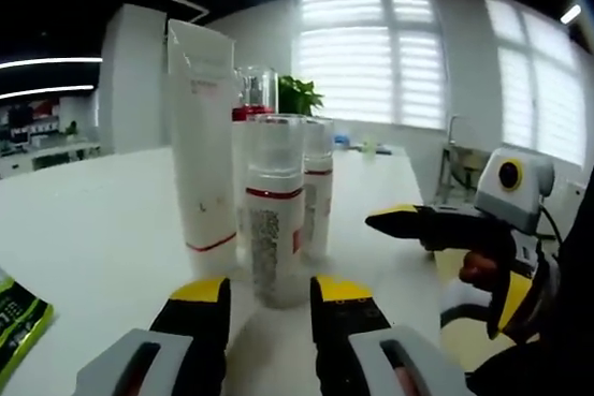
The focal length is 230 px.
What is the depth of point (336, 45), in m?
2.078
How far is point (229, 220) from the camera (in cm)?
16.1
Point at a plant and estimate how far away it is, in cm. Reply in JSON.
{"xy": [300, 99], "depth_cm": 92.6}
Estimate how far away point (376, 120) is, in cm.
204.1
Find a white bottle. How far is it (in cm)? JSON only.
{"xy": [273, 201], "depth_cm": 11.8}
